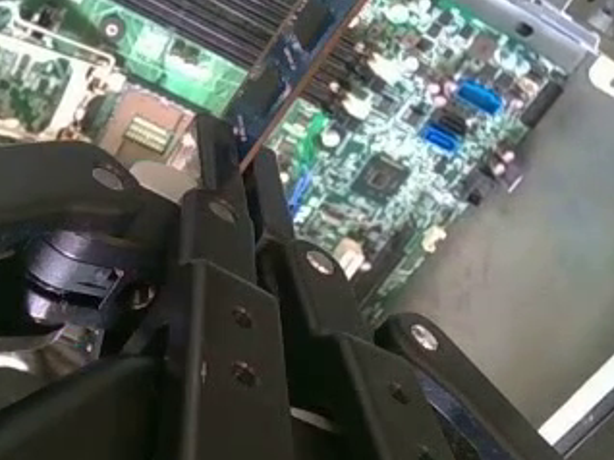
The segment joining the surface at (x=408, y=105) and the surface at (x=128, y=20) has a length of 13.5 centimeters.
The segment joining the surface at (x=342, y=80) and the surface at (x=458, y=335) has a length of 12.8 centimeters.
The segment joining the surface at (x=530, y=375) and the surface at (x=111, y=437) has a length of 26.7 centimeters.
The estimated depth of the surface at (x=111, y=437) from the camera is 7.5 centimeters.
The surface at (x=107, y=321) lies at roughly 10.9 centimeters from the camera.
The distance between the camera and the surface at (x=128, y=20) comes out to 32.5 centimeters.
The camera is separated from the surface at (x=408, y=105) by 36.3 centimeters.
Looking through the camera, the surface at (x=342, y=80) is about 34.5 centimeters away.
